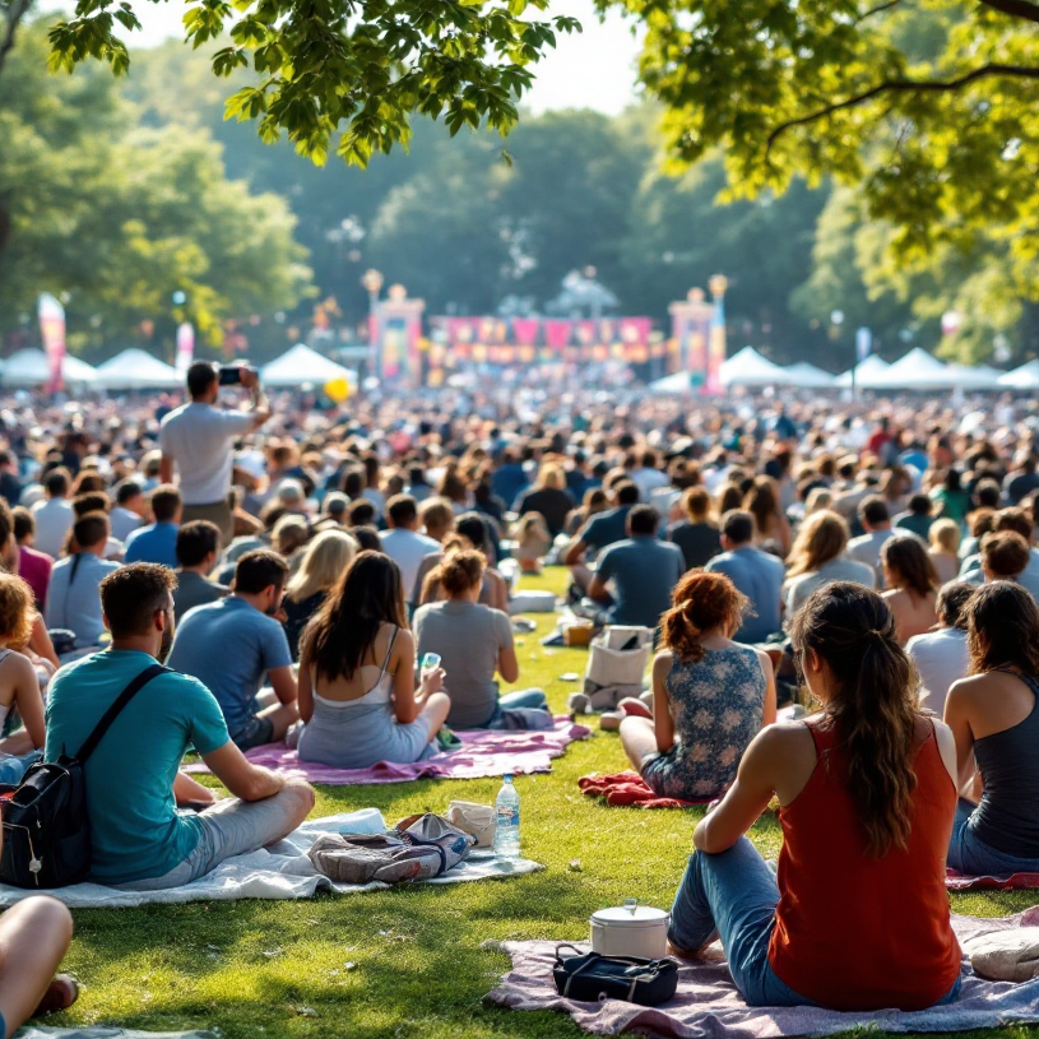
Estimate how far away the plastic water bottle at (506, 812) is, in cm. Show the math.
Edges: (506, 774), (506, 861)
Physical size ≈ 34.5 cm
Size in pixels = 861 - 774 = 87 px
Focal length ≈ 1660 px
Distance = focal length × physical size / size in pixels = 1660 × 34.5 / 87 = 658.3 cm
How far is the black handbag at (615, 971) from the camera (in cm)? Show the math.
Edges: (553, 969), (676, 986)
Physical size ≈ 35.1 cm
Size in pixels = √((676 - 553)² + (986 - 969)²) = 124 px
Distance = focal length × physical size / size in pixels = 1660 × 35.1 / 124 = 469.9 cm
